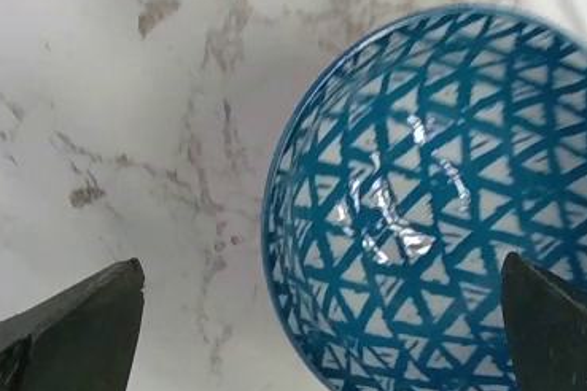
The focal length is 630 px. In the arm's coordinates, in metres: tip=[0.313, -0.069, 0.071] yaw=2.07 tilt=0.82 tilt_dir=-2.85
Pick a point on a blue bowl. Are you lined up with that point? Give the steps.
Blue bowl: at (468, 137)
Where the gripper would land if lowered vertically: (299, 252)
Error right in the image ≈ 0.063 m
Error up in the image ≈ 0.033 m
Image right, in the arm's axes = (cos(yaw), sin(yaw)) = (cos(2.07), sin(2.07)) = (-0.479, 0.878)
Image up, in the arm's axes = (-sin(yaw), cos(yaw)) = (-0.878, -0.479)
Move = error right × image right + error up × image up = 0.063 × (-0.479, 0.878) + 0.033 × (-0.878, -0.479) = (-0.059, 0.040) m
Goal = tip + move = (0.313, -0.069) + (-0.059, 0.040) = (0.254, -0.029) m
Length of the move = √((-0.059)² + 0.040²) = 0.071 m
Lined up (within 0.02 m)? 0.071 ≥ 0.02, so no
